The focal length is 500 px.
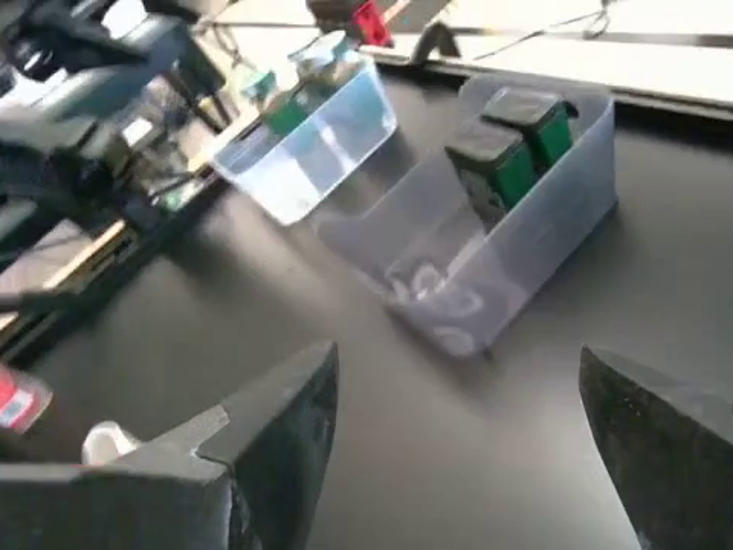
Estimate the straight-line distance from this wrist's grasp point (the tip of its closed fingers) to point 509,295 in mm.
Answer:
222

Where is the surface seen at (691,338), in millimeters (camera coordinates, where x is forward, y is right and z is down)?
(266, 187, 36)

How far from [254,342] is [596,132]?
1.080 feet

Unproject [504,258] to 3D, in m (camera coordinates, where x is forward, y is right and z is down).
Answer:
(0.296, 0.085, -0.010)

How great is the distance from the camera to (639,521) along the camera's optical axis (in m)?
0.078

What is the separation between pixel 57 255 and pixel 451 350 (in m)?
0.745

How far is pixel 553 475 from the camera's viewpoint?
0.851ft

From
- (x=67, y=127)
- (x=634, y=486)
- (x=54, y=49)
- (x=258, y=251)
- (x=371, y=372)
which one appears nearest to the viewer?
(x=634, y=486)

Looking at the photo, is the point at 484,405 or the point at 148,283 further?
the point at 148,283

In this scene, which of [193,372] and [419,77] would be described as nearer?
[193,372]

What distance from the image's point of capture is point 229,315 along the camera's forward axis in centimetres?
50.3

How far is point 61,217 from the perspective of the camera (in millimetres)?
905

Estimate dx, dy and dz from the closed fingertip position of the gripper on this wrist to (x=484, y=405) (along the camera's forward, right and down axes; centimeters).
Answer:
(19.9, 5.4, 6.3)

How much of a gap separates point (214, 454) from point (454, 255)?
348mm

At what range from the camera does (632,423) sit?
7.8cm

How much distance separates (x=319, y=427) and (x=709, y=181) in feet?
1.152

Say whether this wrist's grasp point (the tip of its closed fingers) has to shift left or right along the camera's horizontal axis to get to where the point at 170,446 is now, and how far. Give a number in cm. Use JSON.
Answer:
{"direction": "left", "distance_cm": 4.6}

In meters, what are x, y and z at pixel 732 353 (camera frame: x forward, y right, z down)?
(0.250, 0.200, 0.043)

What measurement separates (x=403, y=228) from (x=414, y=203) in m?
0.022

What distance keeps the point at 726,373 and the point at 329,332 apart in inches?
11.10

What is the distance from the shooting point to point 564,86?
319 millimetres

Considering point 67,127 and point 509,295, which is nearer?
point 509,295

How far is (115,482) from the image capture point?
0.044m

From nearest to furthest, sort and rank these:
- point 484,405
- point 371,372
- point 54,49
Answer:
point 484,405 < point 371,372 < point 54,49

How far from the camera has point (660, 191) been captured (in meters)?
0.338

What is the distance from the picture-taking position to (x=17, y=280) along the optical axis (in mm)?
861

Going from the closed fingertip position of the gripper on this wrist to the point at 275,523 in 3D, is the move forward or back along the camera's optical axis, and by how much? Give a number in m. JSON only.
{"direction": "back", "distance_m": 0.032}
